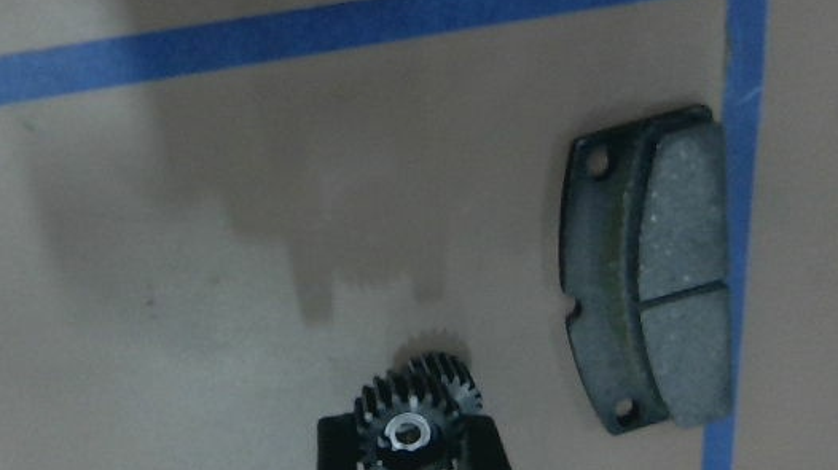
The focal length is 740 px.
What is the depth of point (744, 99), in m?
0.18
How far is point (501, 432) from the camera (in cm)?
20.4
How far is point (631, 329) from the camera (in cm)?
19.0
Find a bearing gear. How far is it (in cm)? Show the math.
Pixel: (410, 421)
Edge pixels: (359, 435), (463, 421)
Span in the image = √((463 − 359)² + (435 − 421)²) = 105 px
Real span ≈ 2.2 cm
Depth = focal length × real span ÷ span in the image = 740 × 2.2 ÷ 105 = 15.5 cm
